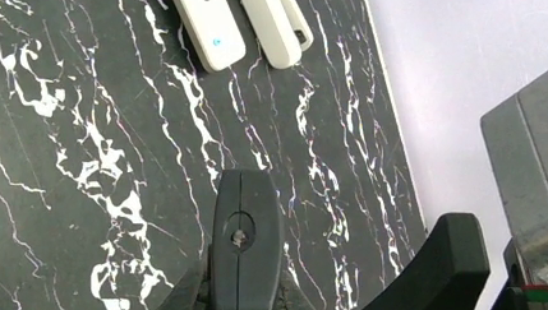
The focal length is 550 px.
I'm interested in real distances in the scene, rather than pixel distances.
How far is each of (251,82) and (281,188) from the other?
0.322 ft

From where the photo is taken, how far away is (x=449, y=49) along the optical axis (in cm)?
78.2

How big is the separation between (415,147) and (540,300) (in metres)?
0.712

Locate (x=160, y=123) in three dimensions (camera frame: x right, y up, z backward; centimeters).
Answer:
(-8.1, 2.2, -39.3)

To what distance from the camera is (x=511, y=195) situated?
101 mm

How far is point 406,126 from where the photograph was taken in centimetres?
83.3

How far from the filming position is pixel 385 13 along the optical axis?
82.0cm

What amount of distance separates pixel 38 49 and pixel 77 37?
1.22 inches

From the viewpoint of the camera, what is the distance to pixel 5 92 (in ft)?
0.986

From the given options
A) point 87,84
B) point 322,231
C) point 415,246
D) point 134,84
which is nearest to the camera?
point 87,84

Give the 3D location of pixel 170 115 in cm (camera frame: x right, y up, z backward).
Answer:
(-7.5, 2.8, -40.3)

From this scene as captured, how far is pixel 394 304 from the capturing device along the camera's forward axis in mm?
171

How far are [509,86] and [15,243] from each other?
0.658m

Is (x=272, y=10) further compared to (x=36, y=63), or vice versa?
(x=272, y=10)

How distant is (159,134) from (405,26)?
522mm

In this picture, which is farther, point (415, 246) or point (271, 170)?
point (415, 246)

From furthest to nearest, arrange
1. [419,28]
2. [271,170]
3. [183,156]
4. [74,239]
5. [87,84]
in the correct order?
[419,28], [271,170], [183,156], [87,84], [74,239]

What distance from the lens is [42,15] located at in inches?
13.11

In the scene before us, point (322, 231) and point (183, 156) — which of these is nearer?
point (183, 156)

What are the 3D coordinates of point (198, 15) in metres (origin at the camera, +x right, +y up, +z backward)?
(-0.057, 0.103, -0.422)

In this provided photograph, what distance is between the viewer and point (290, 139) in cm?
53.1

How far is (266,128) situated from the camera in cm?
50.2
